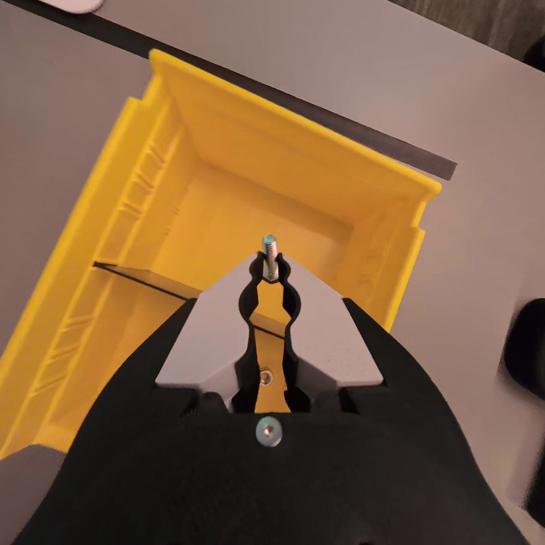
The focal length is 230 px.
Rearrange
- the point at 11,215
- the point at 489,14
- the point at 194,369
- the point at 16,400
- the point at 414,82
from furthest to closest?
the point at 489,14 → the point at 414,82 → the point at 11,215 → the point at 16,400 → the point at 194,369

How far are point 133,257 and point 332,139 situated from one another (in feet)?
0.608

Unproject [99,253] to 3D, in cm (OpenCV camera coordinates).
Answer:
(-12.2, -1.3, 16.1)

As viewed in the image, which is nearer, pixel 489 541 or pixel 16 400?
pixel 489 541

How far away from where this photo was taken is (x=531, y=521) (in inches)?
11.81

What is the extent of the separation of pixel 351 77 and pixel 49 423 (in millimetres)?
446

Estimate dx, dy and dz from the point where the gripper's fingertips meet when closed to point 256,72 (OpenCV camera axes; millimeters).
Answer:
(-17, -211, 106)

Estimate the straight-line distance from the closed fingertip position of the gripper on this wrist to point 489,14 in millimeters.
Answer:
1852

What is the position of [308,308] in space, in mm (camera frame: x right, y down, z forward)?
(14, 14, 89)

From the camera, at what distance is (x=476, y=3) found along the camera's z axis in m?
1.087

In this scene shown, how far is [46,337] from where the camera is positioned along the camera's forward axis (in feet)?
0.485

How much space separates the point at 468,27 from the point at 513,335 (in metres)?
1.580

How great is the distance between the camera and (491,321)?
273 millimetres

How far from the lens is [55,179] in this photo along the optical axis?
0.769 feet

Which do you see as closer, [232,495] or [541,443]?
[232,495]

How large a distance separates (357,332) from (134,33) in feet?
1.218

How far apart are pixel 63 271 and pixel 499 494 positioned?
1.753ft

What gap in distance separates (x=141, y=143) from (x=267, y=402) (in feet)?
0.851

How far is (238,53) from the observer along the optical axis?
257 millimetres

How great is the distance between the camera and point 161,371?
66 mm

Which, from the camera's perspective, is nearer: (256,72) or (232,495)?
(232,495)

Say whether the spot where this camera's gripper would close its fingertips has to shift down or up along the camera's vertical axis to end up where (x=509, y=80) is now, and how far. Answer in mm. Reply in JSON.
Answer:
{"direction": "up", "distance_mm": 226}

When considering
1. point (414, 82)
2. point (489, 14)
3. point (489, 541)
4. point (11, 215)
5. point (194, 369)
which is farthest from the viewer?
point (489, 14)

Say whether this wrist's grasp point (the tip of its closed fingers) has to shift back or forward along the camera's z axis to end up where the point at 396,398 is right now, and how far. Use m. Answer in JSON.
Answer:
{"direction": "back", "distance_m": 0.093}

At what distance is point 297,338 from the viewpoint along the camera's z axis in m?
0.076

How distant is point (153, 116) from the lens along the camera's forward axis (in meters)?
0.161

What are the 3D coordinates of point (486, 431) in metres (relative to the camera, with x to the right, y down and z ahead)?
(0.278, 0.206, 0.297)
